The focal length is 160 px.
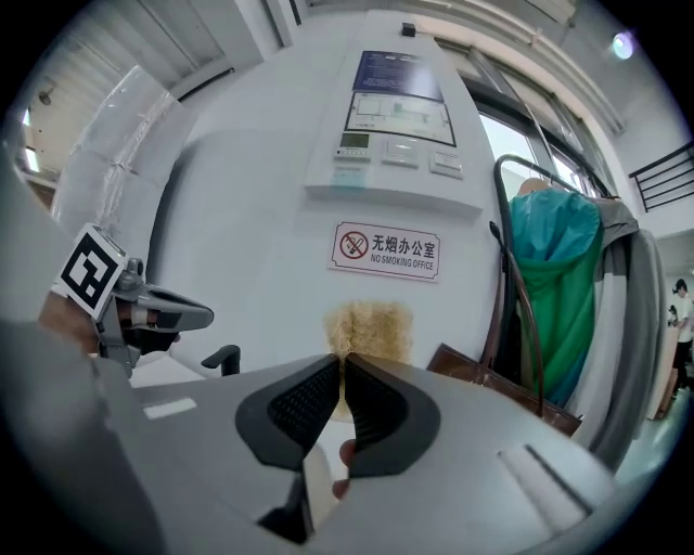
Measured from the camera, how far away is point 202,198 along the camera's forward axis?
1.342 ft

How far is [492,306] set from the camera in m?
0.288

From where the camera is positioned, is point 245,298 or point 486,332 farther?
point 245,298

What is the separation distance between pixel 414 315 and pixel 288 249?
0.328 m

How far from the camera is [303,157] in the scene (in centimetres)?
39.0

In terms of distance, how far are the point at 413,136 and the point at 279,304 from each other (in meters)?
0.538

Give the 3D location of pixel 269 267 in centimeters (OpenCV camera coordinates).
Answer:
(-18.5, -1.9, 37.9)

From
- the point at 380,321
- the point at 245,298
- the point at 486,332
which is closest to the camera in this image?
the point at 380,321

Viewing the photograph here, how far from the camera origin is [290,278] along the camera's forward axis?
37.4 cm

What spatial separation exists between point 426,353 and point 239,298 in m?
0.476

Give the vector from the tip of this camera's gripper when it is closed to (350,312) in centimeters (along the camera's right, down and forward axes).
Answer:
(1.1, -2.6, 0.9)

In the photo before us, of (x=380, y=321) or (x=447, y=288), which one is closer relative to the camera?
(x=380, y=321)

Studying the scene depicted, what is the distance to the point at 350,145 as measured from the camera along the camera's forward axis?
32.4 centimetres

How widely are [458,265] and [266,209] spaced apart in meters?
0.496

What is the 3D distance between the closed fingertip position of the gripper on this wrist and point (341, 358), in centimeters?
0.7

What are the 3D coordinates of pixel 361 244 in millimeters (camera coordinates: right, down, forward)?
(37, -69, 364)

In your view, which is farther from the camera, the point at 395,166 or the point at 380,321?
the point at 395,166

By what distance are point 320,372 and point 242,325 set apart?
1.280ft

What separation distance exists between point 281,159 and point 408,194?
1.187 ft

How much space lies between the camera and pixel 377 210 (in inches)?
14.44

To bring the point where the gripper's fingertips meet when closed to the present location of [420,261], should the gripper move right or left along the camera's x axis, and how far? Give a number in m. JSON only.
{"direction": "right", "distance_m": 0.175}

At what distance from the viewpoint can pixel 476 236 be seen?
0.320m

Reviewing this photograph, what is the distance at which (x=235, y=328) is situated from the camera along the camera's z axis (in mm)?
374

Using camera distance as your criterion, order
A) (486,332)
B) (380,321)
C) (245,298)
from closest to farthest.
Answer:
(380,321) < (486,332) < (245,298)

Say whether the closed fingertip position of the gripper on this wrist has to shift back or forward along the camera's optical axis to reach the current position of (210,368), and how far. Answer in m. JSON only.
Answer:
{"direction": "forward", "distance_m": 0.091}

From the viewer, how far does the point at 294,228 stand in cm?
38.2

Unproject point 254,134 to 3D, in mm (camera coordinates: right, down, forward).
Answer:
(-307, -474, 410)
